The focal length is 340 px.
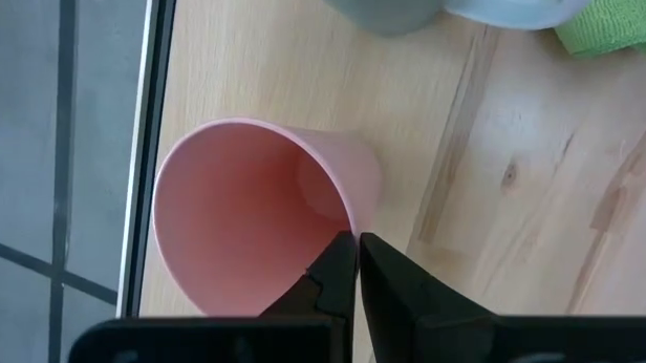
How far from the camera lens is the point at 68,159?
1482 mm

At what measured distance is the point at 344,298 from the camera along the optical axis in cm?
6.4

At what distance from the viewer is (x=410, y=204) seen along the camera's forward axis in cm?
24.7

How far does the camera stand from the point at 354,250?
0.090 metres

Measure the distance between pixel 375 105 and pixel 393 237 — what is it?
0.098 m

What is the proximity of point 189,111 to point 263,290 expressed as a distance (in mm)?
196

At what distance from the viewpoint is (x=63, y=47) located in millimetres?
1387

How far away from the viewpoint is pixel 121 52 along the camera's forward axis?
131.1 centimetres

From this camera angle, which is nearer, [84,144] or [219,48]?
[219,48]

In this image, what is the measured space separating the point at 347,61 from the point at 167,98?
15.8 cm

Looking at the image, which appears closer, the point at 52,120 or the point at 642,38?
the point at 642,38

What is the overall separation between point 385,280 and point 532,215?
24.1 centimetres

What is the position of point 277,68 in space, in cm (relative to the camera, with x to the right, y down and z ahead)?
(-3.4, -8.5, 25.7)

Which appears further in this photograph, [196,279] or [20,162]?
[20,162]

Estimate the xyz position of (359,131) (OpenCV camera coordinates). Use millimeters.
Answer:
(26, -36, 248)

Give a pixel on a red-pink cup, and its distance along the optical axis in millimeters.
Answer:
(250, 205), 168 millimeters

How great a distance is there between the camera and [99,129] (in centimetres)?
140.5

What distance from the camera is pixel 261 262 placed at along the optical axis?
156 millimetres
